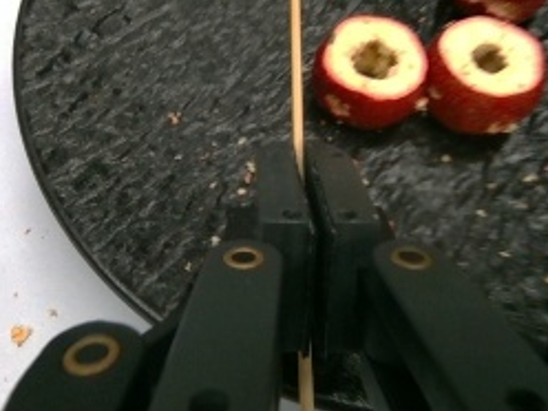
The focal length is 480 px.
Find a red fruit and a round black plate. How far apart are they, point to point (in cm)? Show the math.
Red fruit: at (367, 74), depth ≈ 12.8 cm
Round black plate: at (153, 32), depth ≈ 14.1 cm
Offset in the image plane ≈ 6.2 cm
Depth offset = 14.1 − 12.8 = 1.3 cm
Total distance = √(offset in the image plane² + depth offset²) = √(6.2² + 1.3²) = 6.3 cm
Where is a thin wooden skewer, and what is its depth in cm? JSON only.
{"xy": [297, 54], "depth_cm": 14.1}
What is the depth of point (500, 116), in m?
0.120
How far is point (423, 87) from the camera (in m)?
0.122
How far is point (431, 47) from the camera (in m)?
0.127
